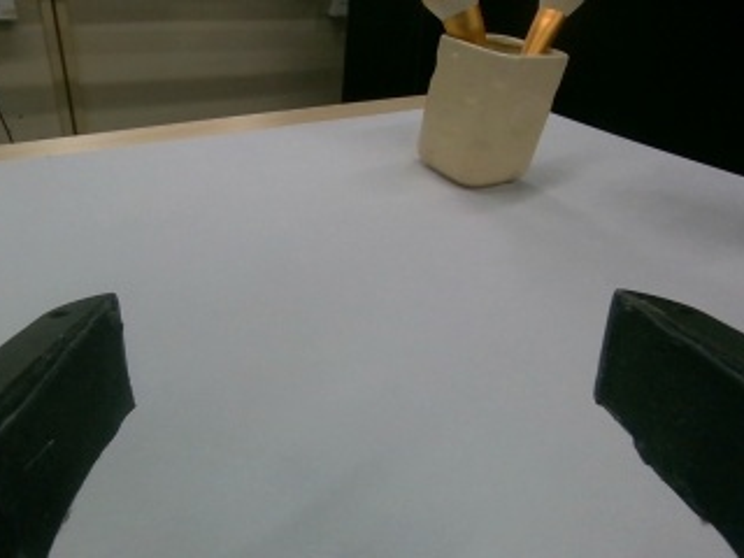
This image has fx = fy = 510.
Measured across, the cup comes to 97 mm.
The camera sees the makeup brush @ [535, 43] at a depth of 395 mm.
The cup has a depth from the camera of 378 mm.
